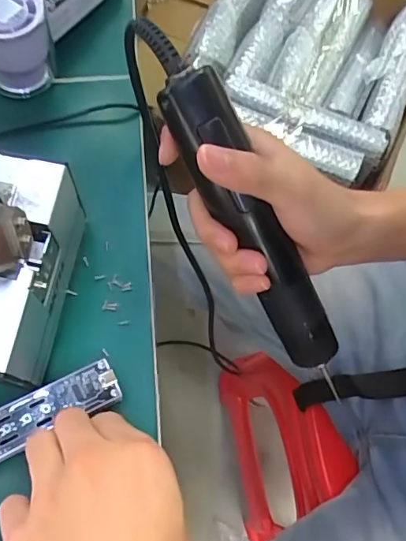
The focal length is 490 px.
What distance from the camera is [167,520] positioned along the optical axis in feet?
0.624

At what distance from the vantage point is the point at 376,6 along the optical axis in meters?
0.900

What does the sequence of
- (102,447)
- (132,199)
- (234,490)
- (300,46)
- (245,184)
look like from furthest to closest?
(234,490), (300,46), (132,199), (245,184), (102,447)

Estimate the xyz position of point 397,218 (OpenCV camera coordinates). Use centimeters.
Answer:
(11.7, -3.1, 30.7)

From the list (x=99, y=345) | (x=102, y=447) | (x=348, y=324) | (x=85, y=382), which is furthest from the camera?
(x=348, y=324)

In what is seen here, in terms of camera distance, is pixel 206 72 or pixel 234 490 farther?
pixel 234 490

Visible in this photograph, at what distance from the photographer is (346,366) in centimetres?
49.8

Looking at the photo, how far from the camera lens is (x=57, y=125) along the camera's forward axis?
0.372 metres

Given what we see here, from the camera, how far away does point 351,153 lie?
77.2cm

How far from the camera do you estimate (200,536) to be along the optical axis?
92.0cm

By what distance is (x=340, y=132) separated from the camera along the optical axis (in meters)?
0.786

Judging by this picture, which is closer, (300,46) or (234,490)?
(300,46)

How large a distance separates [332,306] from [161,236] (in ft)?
0.686

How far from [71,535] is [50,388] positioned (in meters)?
0.114

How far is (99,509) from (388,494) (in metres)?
0.361

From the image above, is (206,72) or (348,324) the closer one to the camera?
(206,72)

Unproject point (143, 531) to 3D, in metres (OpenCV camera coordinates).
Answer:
(-0.022, 0.099, 0.183)

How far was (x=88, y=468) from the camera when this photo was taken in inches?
8.04

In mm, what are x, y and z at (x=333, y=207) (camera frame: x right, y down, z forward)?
(72, -35, 282)

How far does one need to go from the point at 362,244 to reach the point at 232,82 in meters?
0.597

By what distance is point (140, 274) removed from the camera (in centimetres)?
34.4

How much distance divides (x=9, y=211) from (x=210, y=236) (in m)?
0.112
